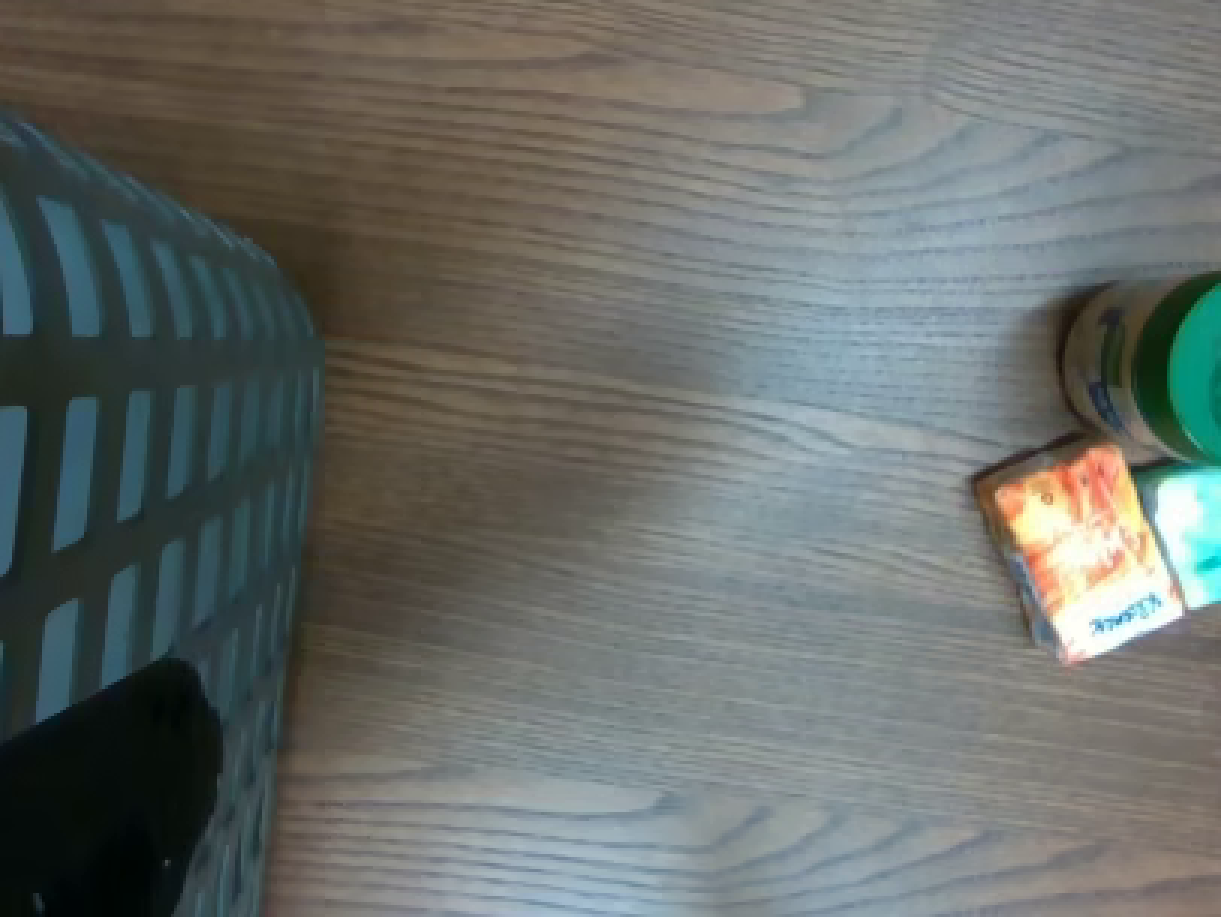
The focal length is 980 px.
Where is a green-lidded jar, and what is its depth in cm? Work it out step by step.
Pixel: (1213, 359)
Edge pixels: (1211, 275), (1211, 461)
Apparent span = 461 - 275 = 186 px
Actual span ~ 5.9 cm
Distance from the camera = focal length * actual span / apparent span = 980 * 5.9 / 186 = 31.1 cm
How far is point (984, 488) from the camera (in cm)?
38.0
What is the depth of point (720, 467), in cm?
38.6
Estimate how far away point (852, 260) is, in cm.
38.4
